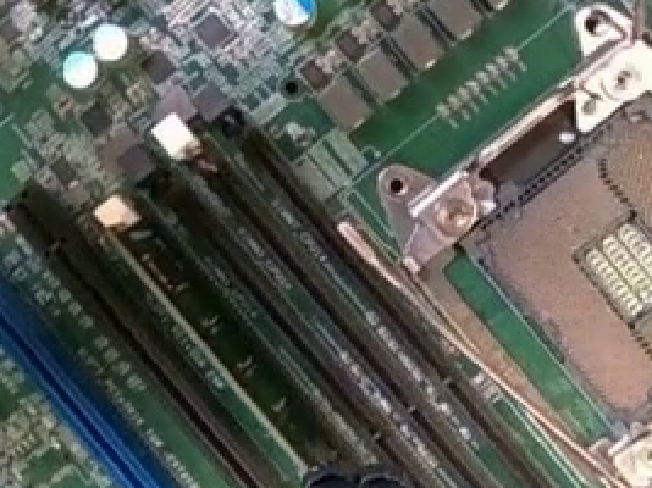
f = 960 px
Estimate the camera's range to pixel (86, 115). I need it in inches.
Around 8.6 in.

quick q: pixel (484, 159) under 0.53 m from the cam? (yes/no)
yes

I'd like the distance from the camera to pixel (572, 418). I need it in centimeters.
22.1 cm, roughly.

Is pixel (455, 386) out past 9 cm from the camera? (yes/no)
yes

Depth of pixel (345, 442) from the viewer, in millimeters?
The depth is 222 mm.

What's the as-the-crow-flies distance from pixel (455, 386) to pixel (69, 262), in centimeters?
Looks like 9.0 cm.

